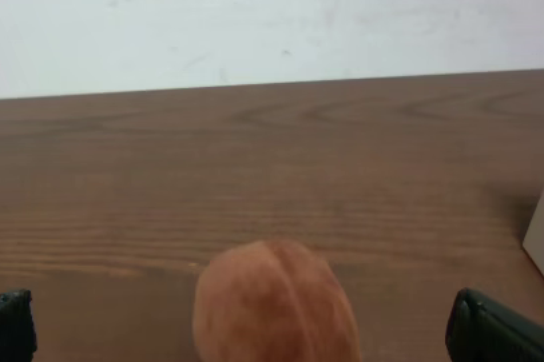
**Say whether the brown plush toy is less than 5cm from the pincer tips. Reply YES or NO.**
NO

